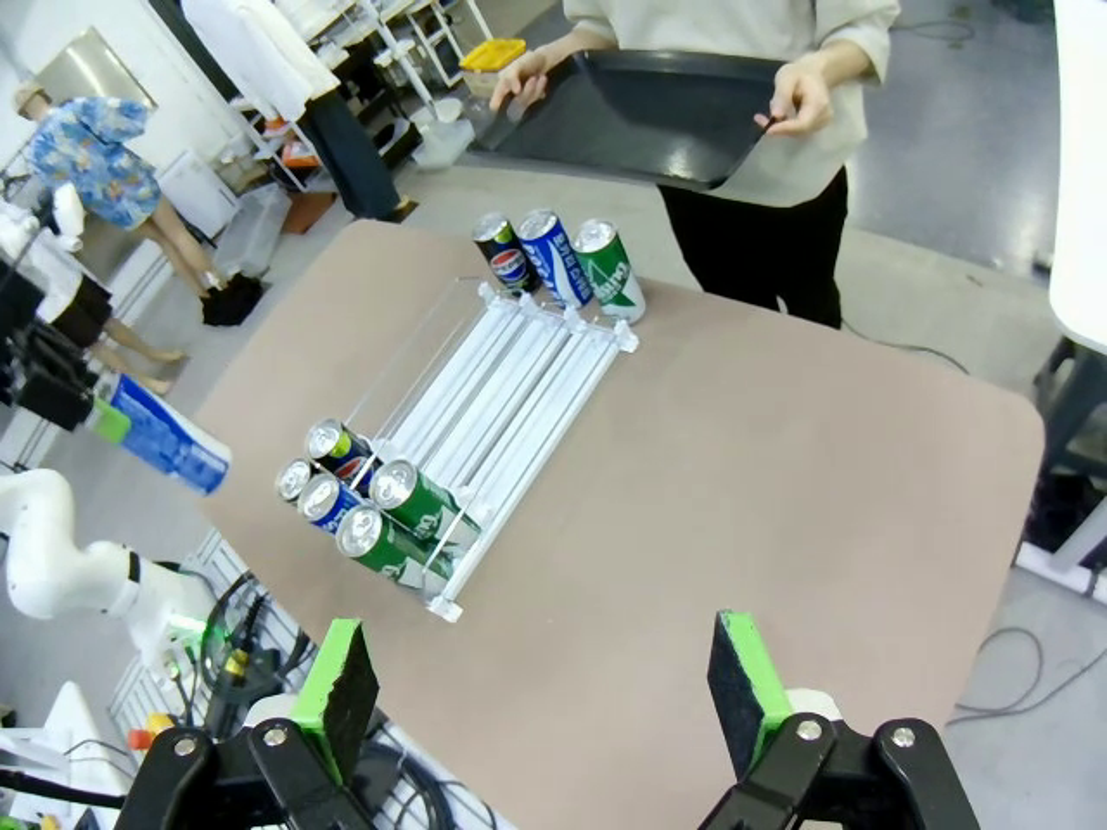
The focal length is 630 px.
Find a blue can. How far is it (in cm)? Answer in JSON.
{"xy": [543, 237], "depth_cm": 69.0}
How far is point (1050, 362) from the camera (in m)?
1.233
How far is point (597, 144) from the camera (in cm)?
71.0
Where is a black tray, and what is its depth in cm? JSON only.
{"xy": [659, 116], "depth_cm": 69.7}
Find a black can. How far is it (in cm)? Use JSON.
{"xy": [493, 234], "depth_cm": 75.1}
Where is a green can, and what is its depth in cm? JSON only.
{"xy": [402, 491], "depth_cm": 55.8}
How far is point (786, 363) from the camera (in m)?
0.639
